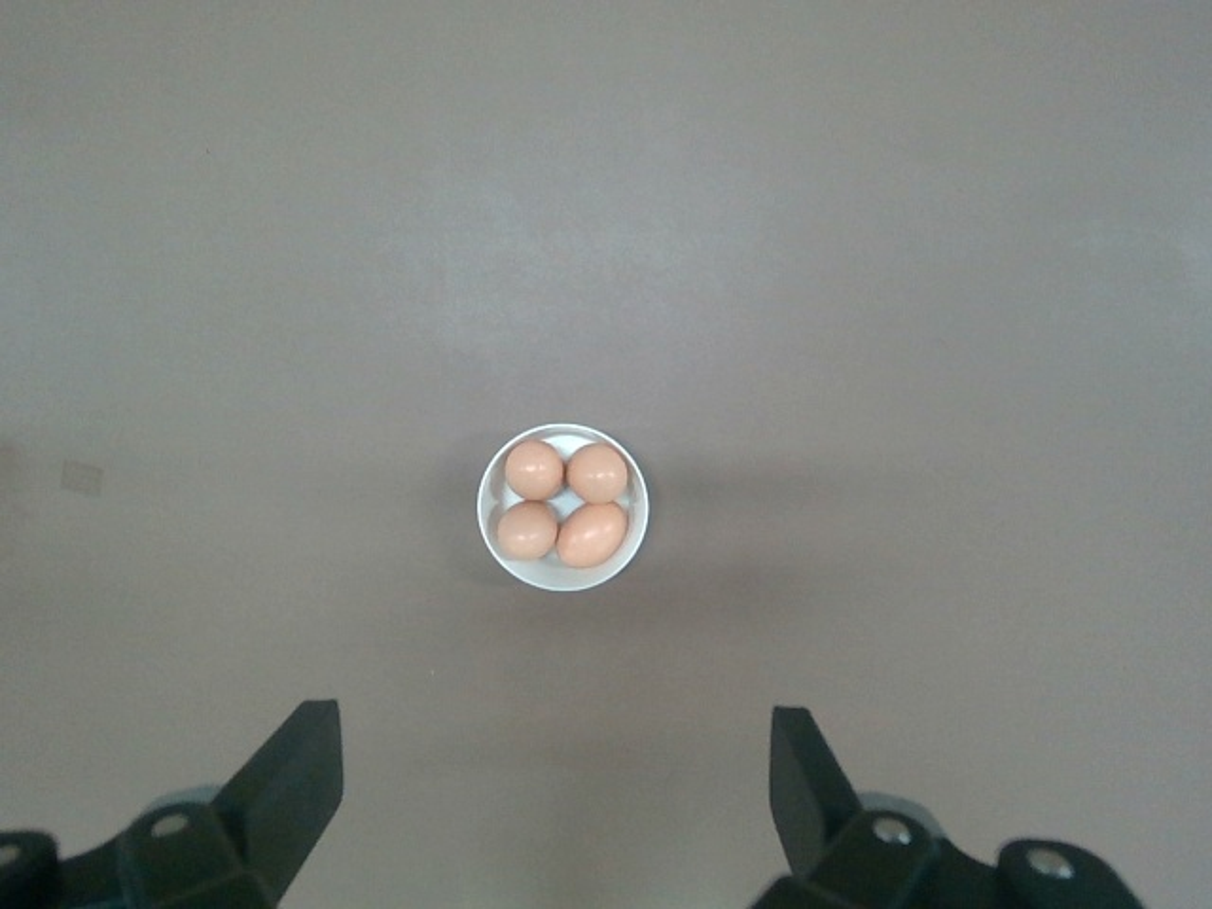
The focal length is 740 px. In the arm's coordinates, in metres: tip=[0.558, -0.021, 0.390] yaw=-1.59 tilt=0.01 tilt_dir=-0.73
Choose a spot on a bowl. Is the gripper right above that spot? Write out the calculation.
Bowl: at (561, 506)
Where the gripper would land: (588, 488)
Gap right in the picture ≈ -0.021 m
Gap up in the picture ≈ -0.018 m
Picture right, in the arm's axes = (cos(yaw), sin(yaw)) = (cos(-1.59), sin(-1.59)) = (-0.019, -1.000)
Picture up, in the arm's axes = (-sin(yaw), cos(yaw)) = (1.000, -0.019)
Move = gap right * picture right + gap up * picture up = -0.021 * (-0.019, -1.000) + (-0.018) * (1.000, -0.019) = (-0.018, 0.021) m
Goal = tip + move = (0.558, -0.021) + (-0.018, 0.021) = (0.540, 0.000) m
Distance to move = sqrt((-0.018)^2 + 0.021^2) = 0.028 m
Lined up (within 0.02 m)? 0.028 >= 0.02, so no
